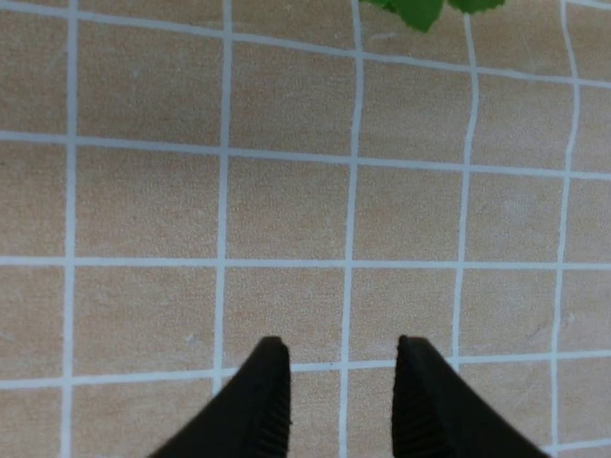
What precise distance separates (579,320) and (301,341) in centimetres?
13.2

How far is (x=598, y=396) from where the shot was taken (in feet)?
0.852

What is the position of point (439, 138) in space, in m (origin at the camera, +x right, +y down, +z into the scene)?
(0.054, -0.036, 0.229)

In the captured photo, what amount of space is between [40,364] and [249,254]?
0.077 metres

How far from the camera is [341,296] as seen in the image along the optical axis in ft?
0.727

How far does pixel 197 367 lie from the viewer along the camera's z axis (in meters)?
0.207

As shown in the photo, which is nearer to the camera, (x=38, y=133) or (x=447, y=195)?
(x=38, y=133)

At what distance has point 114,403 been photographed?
199 mm

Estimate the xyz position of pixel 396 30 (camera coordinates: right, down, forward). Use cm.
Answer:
(3.5, -7.7, 22.4)

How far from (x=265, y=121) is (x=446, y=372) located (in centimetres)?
13.3

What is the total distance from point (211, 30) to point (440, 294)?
0.439ft

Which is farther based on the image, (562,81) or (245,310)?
(562,81)

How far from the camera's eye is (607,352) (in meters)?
0.262

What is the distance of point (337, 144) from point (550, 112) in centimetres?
10.6

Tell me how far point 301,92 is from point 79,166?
0.081 m

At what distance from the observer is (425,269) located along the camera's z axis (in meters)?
0.232

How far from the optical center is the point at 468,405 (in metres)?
0.086

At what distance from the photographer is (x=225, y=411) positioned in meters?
0.085

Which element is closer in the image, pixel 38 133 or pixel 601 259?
pixel 38 133

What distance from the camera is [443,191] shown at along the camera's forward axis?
232 mm

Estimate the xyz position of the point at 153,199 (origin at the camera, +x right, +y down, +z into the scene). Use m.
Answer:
(-0.052, -0.010, 0.201)
